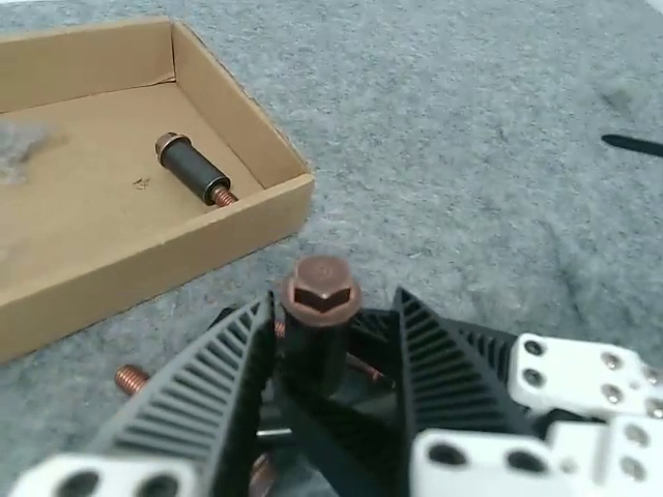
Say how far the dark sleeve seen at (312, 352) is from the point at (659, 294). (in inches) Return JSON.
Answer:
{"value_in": 8.6}
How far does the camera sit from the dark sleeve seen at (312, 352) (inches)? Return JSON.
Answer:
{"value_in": 4.5}
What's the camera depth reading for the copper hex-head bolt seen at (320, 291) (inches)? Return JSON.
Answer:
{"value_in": 4.2}
